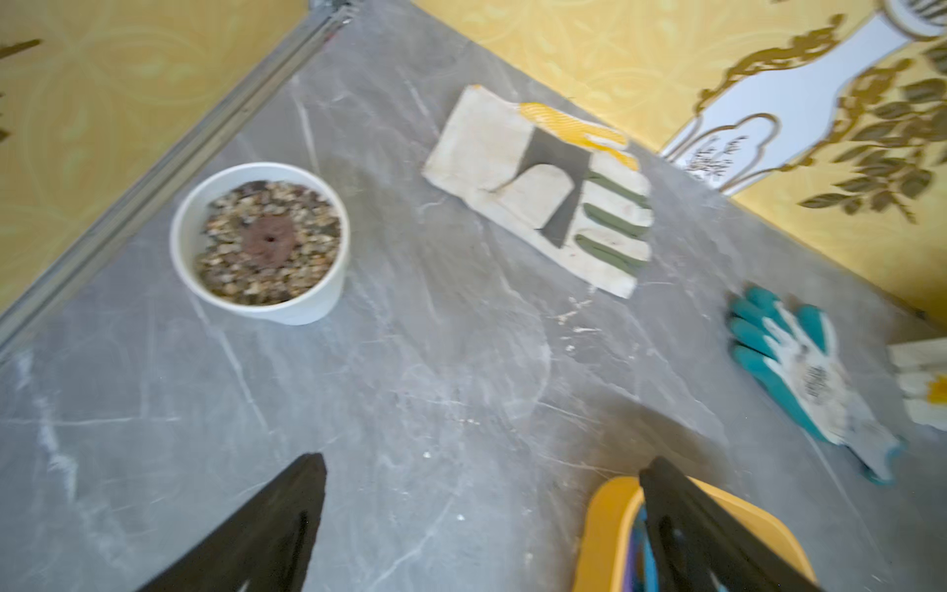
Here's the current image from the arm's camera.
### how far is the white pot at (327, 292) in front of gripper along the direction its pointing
12.8 centimeters in the pointing direction.

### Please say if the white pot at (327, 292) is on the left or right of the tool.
Going by the photo, left.

